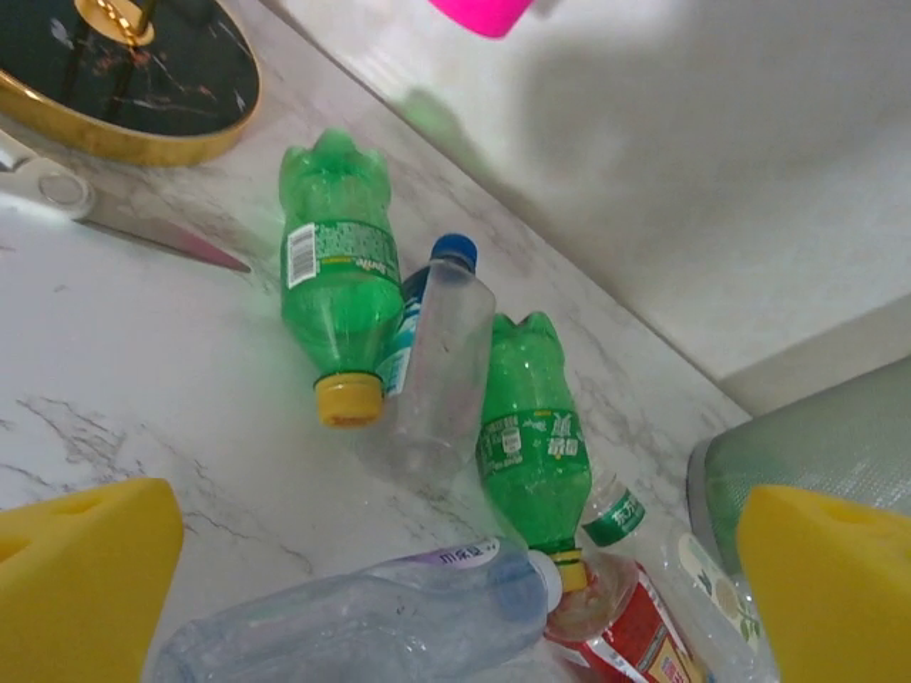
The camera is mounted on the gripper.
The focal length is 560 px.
- In a straight line, how far is the green bottle located at (339, 262) from the fingertips? [meters] Format: JSON
- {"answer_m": 0.185}
- Quick one: in the hand's frame, is the scissors located at (36, 181) up or down from the tool line, and how far? [meters] Format: JSON Count up as positive.
- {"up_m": 0.016}
- Distance between end-effector fingertips and the blue-capped bottle located at (437, 356)? [meters] Format: JSON
- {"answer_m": 0.190}
- left or right for the scissors located at (36, 181)
Format: JSON
- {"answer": "left"}
